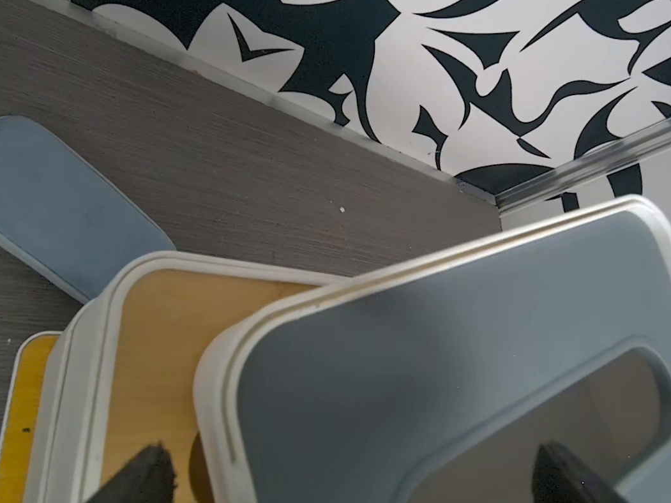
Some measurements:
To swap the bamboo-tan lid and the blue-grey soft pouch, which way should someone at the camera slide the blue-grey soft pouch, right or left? right
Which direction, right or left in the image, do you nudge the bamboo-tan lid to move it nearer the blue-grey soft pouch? left
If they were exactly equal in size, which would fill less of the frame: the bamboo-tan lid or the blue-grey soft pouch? the blue-grey soft pouch
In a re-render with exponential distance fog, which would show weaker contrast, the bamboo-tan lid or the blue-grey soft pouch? the blue-grey soft pouch
